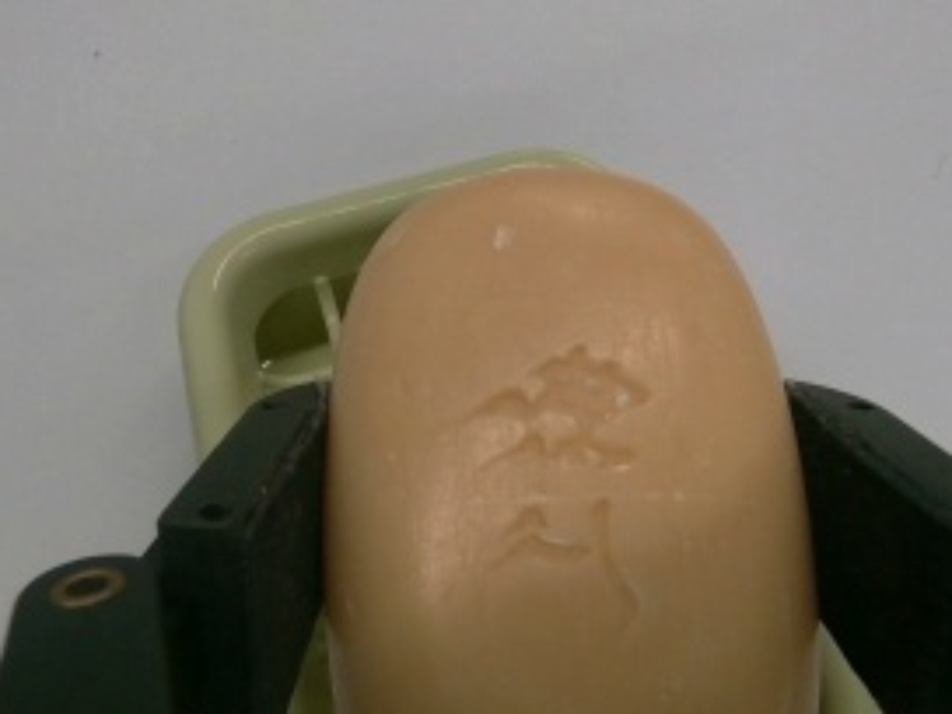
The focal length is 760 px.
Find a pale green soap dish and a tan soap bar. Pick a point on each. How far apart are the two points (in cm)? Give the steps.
Pale green soap dish: pixel (271, 278), depth ≈ 14.0 cm
Tan soap bar: pixel (572, 596), depth ≈ 7.2 cm
Offset across the image ≈ 6.2 cm
Depth offset = 14.0 - 7.2 = 6.8 cm
Total distance = √(offset across the image² + depth offset²) = √(6.2² + 6.8²) = 9.2 cm
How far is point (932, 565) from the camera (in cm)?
6.8
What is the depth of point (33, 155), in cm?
18.6
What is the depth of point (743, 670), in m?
0.073
